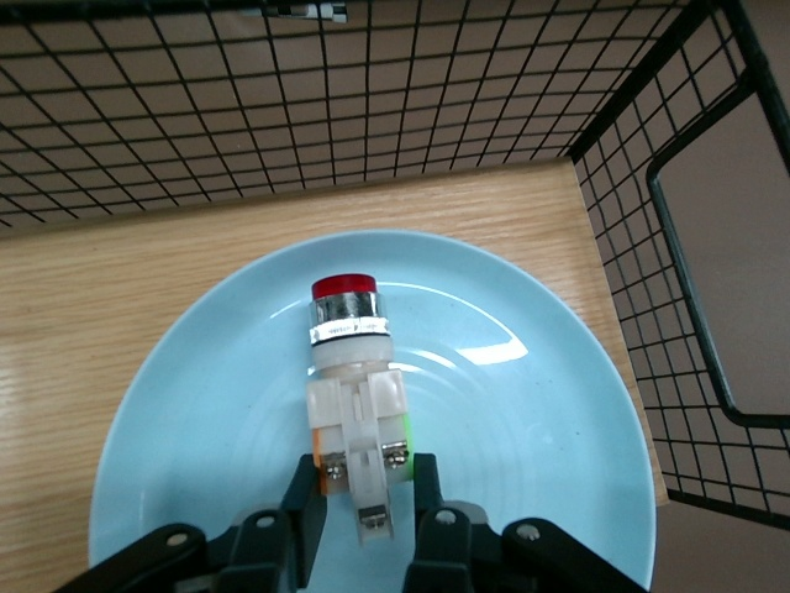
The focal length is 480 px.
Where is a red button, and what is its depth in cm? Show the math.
Location: (347, 283)
Opposite edges: (313, 289), (374, 280)
Size in the image = √((374 - 313)² + (289 - 280)²) = 62 px
Real size ≈ 2.0 cm
Depth = focal length × real size / size in the image = 480 × 2.0 / 62 = 15.5 cm
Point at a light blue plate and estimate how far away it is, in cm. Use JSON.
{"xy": [522, 410], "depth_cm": 17.7}
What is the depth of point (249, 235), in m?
0.192
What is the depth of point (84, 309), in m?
0.180
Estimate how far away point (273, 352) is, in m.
0.175
